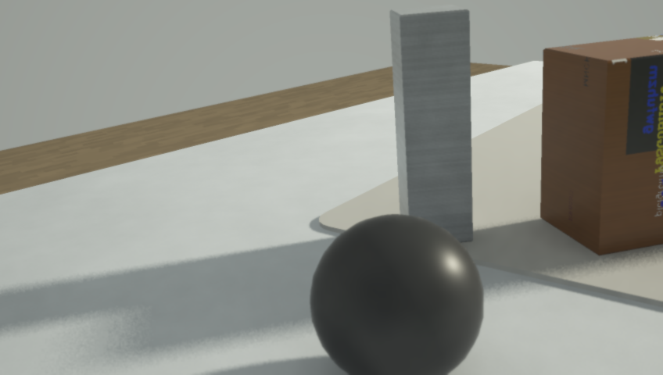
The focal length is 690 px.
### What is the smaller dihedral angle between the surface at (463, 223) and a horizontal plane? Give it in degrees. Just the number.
90

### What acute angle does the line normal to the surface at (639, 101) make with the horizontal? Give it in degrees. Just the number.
0

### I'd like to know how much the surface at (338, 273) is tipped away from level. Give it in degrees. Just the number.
50

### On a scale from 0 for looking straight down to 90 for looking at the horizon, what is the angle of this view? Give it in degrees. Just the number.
72

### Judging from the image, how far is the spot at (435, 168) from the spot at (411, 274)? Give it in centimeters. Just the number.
12

